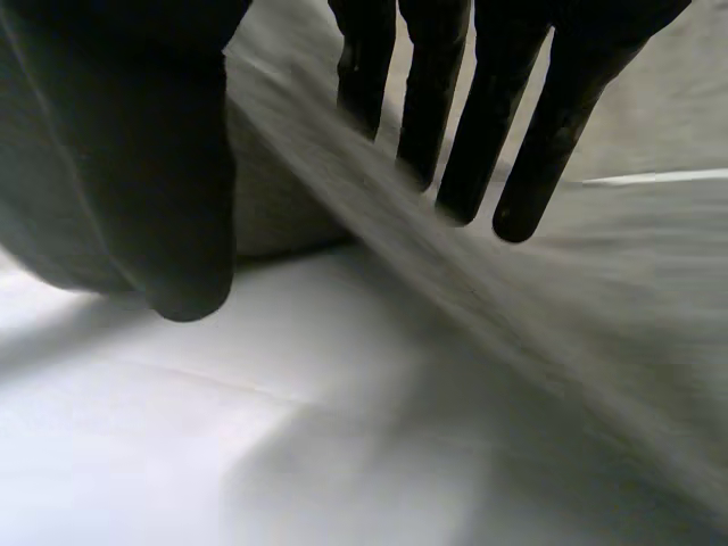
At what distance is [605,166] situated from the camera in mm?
561

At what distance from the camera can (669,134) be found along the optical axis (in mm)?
517

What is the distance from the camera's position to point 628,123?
53.4 cm

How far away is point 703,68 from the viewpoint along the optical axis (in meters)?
0.484

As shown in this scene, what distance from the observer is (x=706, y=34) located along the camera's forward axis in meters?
0.474

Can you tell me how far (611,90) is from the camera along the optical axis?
532 millimetres

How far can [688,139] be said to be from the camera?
20.04 inches

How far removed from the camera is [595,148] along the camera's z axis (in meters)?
0.561
